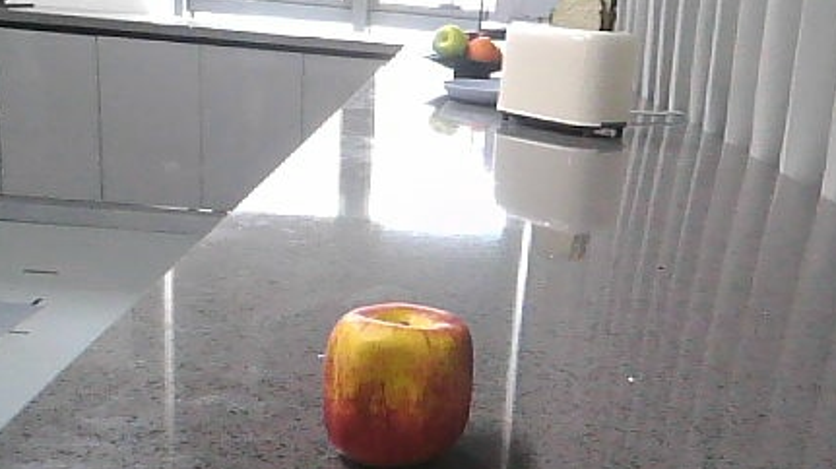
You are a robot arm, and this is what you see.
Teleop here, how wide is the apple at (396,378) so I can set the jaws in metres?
0.064
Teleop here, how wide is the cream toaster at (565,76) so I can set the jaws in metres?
0.153
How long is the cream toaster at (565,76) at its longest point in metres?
0.232
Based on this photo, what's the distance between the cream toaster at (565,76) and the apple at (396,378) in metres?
1.279
